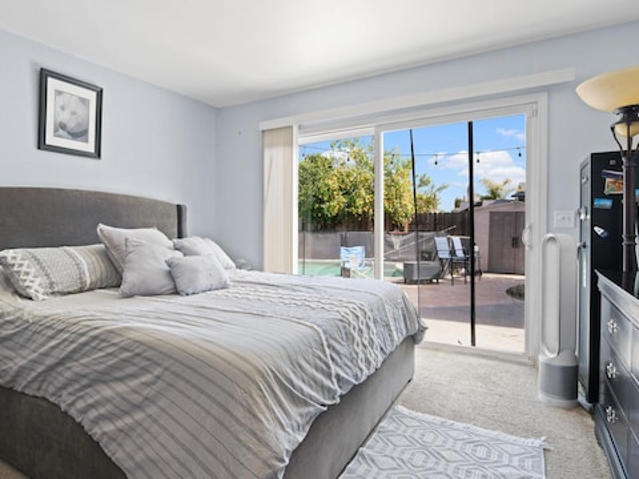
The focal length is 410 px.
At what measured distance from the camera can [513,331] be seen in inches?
143

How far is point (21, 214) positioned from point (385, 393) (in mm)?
2554

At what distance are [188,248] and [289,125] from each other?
5.96 feet

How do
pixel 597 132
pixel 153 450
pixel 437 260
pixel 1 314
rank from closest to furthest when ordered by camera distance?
1. pixel 153 450
2. pixel 1 314
3. pixel 597 132
4. pixel 437 260

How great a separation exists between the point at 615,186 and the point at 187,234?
130 inches

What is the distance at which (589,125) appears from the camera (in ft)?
10.3

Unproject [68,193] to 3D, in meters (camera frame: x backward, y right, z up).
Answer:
(-2.84, -1.85, 0.34)

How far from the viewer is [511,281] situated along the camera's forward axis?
3.56 metres

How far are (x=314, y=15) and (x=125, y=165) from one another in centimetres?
201

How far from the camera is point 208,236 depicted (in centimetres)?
446

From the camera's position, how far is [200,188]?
4320mm

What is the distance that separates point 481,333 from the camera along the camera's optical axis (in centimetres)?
373

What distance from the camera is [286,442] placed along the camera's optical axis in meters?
1.22

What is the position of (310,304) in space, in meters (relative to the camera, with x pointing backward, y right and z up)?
(-2.05, -0.05, -0.32)

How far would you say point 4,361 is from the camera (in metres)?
1.71

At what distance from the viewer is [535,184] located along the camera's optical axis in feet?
10.9

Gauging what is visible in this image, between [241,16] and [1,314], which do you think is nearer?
[1,314]

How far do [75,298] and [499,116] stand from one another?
335 cm

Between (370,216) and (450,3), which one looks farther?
(370,216)

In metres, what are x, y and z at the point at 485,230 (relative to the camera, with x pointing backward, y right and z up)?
(-3.63, 1.37, 0.07)

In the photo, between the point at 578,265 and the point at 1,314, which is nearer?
the point at 1,314

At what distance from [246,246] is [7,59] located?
262 cm

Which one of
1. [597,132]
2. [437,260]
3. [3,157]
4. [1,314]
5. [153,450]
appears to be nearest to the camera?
[153,450]
